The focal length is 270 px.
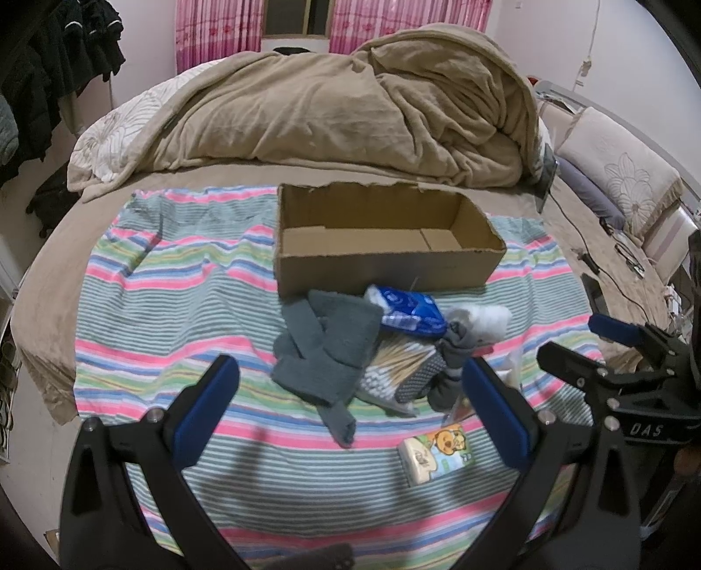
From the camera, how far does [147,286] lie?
0.864ft

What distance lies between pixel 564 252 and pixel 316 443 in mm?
668

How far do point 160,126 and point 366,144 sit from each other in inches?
18.23

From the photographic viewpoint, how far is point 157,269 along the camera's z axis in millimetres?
280

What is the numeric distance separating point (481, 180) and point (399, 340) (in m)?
0.54

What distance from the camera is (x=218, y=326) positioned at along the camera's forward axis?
22.0cm

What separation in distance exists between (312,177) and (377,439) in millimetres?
455

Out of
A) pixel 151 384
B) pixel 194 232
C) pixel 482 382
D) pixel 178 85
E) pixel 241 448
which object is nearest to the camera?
pixel 482 382

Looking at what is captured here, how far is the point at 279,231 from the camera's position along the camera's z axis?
0.25 metres

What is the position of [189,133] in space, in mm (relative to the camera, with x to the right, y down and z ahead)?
(-336, -317, 428)

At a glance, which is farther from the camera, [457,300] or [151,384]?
[457,300]

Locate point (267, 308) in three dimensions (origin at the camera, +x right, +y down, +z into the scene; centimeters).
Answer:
(-8.0, 2.5, 25.6)

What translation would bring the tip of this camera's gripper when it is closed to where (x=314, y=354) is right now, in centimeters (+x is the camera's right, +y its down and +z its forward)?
(-2.9, 2.4, 8.7)

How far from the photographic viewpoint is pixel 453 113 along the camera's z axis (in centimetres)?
47.3

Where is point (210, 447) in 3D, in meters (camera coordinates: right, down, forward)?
(-0.098, 0.115, 0.146)

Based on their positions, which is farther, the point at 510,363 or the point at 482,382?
the point at 510,363

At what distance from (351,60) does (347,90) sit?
0.24 meters

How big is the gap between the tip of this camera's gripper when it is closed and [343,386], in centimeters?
8.3

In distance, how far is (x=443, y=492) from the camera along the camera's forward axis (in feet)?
0.59

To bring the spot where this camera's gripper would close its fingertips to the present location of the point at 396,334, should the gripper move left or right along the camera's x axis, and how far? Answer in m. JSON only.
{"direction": "right", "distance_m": 0.044}

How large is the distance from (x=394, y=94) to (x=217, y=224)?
45.8 centimetres

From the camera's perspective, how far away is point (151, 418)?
62 millimetres

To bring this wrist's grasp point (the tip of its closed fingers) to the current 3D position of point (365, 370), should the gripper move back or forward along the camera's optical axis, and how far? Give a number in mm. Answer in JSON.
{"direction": "forward", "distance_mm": 98}

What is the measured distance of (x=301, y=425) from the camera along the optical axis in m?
0.20

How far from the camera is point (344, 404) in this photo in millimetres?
200

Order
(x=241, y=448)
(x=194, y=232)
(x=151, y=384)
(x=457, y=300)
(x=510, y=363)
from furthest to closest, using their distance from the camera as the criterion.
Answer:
(x=194, y=232) > (x=457, y=300) > (x=510, y=363) > (x=151, y=384) > (x=241, y=448)

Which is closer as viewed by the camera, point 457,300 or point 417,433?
point 417,433
